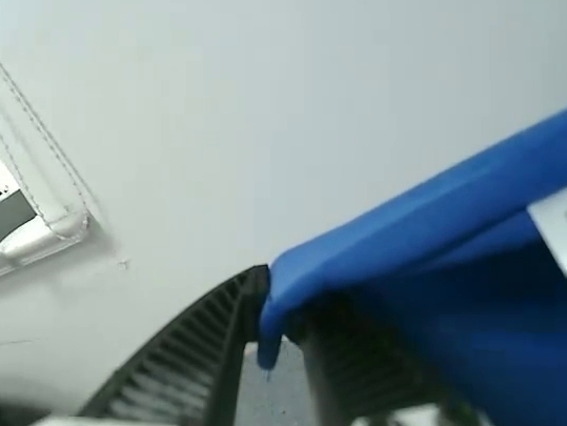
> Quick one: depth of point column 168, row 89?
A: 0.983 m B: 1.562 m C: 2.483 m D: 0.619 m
D
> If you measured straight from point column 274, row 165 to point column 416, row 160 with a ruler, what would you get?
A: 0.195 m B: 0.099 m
A
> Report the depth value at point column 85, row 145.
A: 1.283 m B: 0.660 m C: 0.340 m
B
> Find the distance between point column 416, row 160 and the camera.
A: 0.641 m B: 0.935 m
A
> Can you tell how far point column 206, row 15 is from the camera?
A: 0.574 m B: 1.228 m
A
